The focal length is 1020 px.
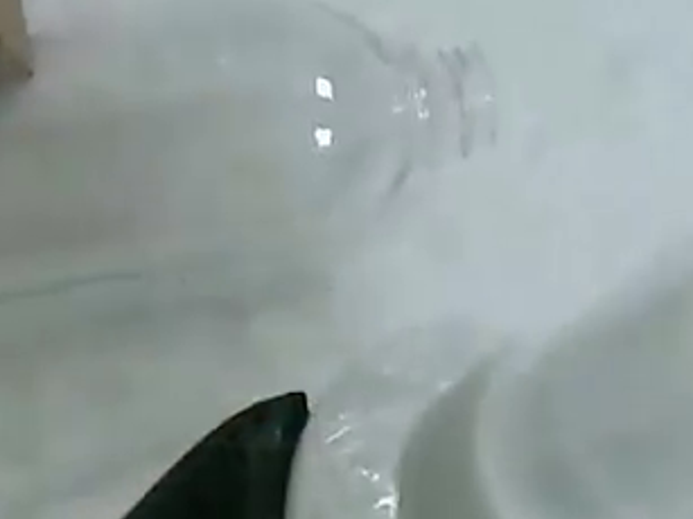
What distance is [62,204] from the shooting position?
0.209 meters

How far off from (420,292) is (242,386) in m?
0.039

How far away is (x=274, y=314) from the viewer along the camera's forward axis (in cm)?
20.3

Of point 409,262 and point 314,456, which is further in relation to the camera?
point 409,262

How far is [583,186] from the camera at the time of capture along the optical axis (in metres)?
0.203

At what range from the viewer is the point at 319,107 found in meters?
0.210

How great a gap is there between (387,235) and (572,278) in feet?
0.125

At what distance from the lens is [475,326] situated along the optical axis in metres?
0.199

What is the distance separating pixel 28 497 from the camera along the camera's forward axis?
0.654 feet

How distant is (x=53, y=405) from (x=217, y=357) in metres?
0.032

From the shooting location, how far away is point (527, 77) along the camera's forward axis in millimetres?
208

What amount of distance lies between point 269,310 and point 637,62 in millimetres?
91

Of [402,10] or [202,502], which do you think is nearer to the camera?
[202,502]

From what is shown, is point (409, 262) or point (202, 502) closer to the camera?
point (202, 502)

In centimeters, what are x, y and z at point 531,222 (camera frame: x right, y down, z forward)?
(3.7, -0.8, 20.2)

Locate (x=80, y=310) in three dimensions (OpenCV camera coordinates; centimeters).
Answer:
(-5.1, 1.0, 20.5)

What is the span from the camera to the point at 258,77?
212mm

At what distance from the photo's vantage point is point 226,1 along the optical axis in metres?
0.215

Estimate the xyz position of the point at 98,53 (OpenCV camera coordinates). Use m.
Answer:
(-0.048, -0.041, 0.215)

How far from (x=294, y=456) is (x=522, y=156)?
10.0 cm

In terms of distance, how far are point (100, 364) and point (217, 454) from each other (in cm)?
8.6
